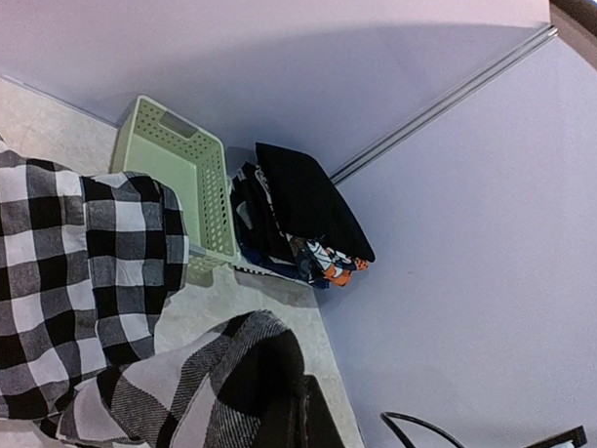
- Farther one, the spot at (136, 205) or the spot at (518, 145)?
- the spot at (518, 145)
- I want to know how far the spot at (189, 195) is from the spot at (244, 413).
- approximately 59.5 cm
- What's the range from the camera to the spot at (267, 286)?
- approximately 68.8 cm
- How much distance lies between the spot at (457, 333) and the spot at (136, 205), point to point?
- approximately 66.3 cm
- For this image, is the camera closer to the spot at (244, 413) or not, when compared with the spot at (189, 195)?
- yes
